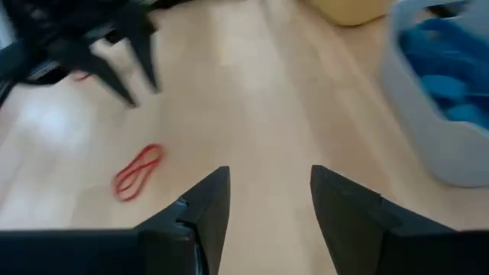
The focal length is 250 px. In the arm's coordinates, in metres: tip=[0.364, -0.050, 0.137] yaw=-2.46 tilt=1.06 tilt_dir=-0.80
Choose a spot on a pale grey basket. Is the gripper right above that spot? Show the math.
Pale grey basket: at (451, 142)
Going straight down, the gripper lands at: (282, 260)
Offset right in the image ≈ 0.144 m
Offset up in the image ≈ 0.070 m
Image right, in the arm's axes = (cos(yaw), sin(yaw)) = (cos(-2.46), sin(-2.46)) = (-0.777, -0.630)
Image up, in the arm's axes = (-sin(yaw), cos(yaw)) = (0.630, -0.777)
Move = offset right × image right + offset up × image up = 0.144 × (-0.777, -0.630) + 0.070 × (0.630, -0.777) = (-0.068, -0.145) m
Target = tip + move = (0.364, -0.050) + (-0.068, -0.145) = (0.296, -0.195) m
Length of the move = √((-0.068)² + (-0.145)²) = 0.160 m
Lined up (within 0.02 m)? 0.160 ≥ 0.02, so no
